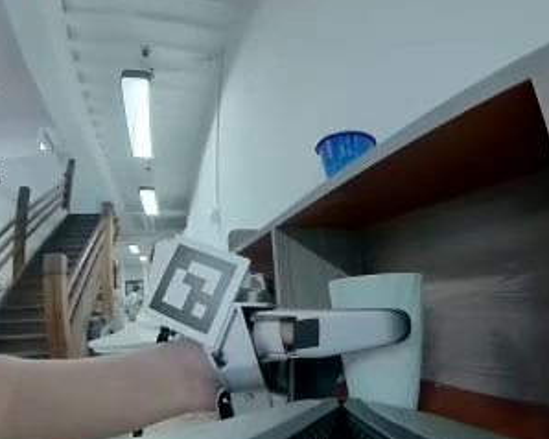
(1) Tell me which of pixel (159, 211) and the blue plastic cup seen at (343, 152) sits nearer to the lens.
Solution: The blue plastic cup seen at (343, 152).
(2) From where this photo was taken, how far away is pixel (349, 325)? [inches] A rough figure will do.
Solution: 7 inches.
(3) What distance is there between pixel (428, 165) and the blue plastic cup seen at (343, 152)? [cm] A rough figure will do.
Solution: 13 centimetres.
